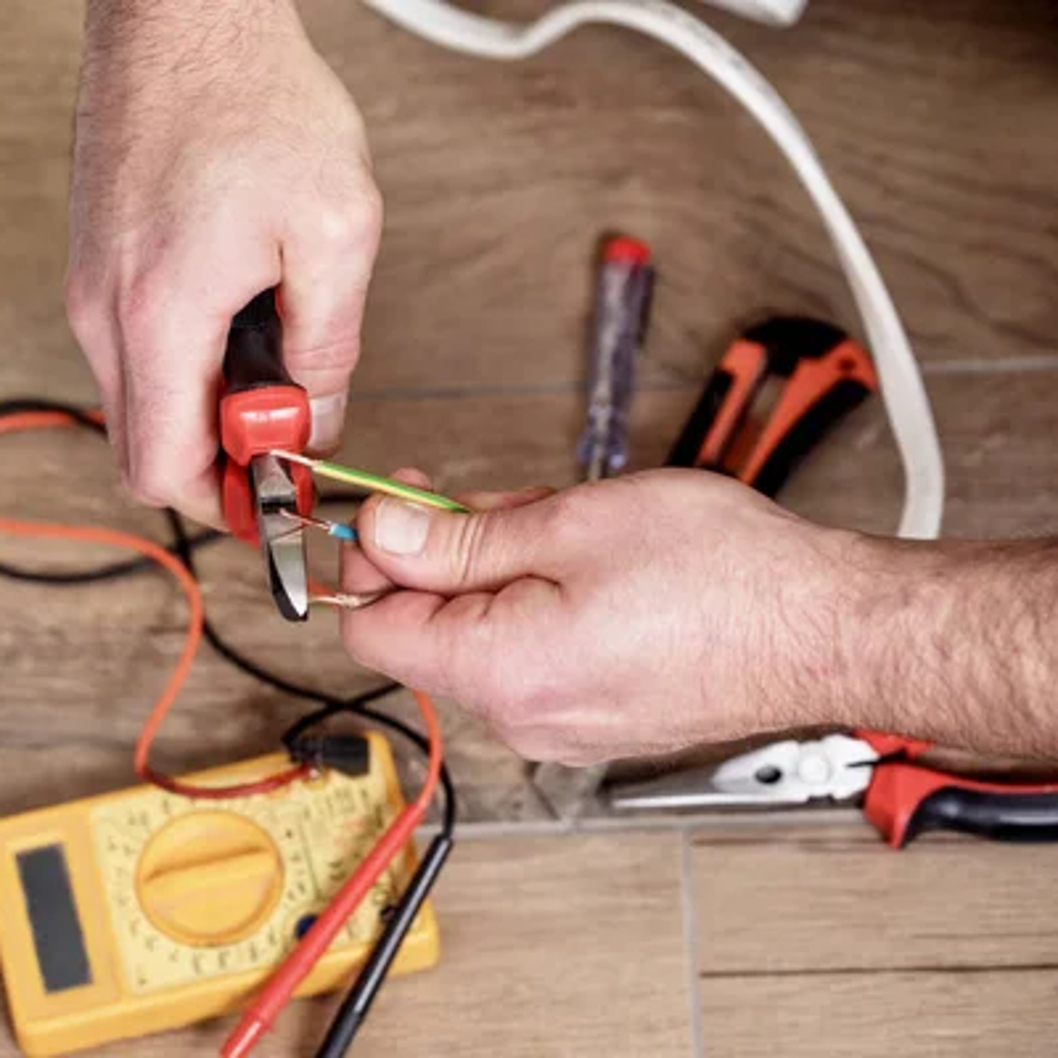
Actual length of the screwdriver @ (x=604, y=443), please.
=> 187 millimeters
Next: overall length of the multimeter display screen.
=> 41 millimeters
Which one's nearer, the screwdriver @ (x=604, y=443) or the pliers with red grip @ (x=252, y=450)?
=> the pliers with red grip
